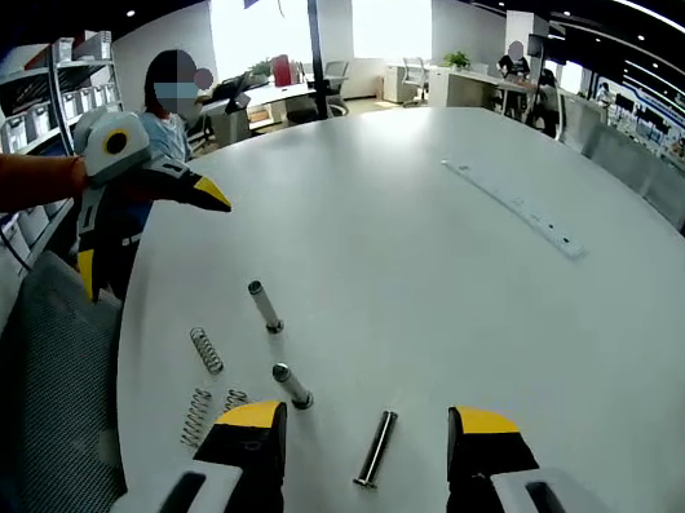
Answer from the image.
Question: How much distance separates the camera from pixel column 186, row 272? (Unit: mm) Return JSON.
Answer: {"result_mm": 315}

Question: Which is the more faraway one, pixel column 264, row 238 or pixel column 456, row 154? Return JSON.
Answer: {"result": "pixel column 456, row 154"}

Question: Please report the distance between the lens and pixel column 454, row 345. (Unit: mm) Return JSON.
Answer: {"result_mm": 214}

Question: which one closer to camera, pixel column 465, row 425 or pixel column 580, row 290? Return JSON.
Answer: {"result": "pixel column 465, row 425"}

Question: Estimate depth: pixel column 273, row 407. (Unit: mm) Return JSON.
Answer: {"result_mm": 94}

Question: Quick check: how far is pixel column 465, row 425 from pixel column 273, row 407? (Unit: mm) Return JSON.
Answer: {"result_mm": 74}

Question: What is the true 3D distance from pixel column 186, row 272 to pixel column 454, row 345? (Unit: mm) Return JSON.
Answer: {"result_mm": 321}

